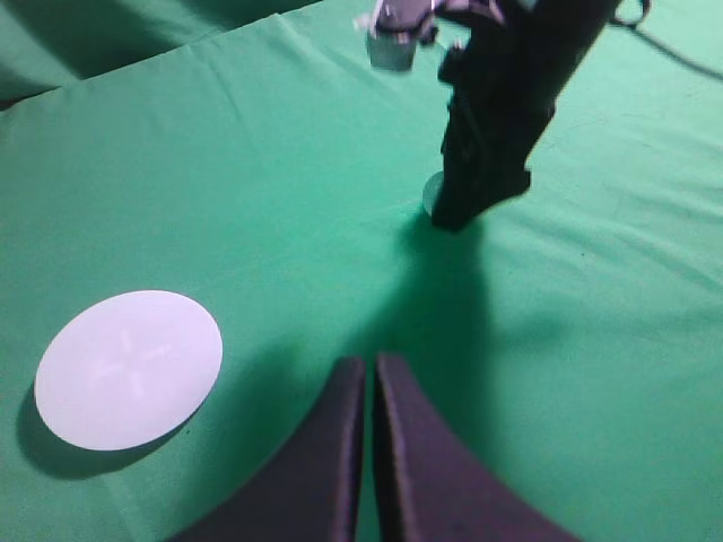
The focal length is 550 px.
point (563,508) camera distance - 293 millimeters
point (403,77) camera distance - 563 millimeters
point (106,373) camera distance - 373 millimeters
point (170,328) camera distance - 393 millimeters
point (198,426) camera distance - 350 millimeters
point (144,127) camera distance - 566 millimeters
